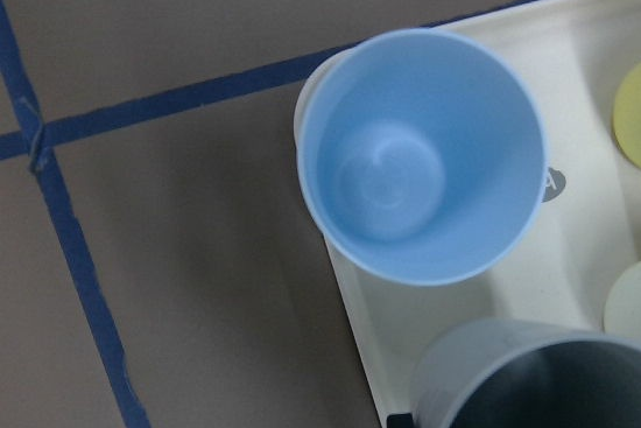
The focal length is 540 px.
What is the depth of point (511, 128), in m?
0.172
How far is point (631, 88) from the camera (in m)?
0.234
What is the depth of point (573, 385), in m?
0.207
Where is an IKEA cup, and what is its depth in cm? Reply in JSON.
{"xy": [421, 135], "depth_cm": 22.9}
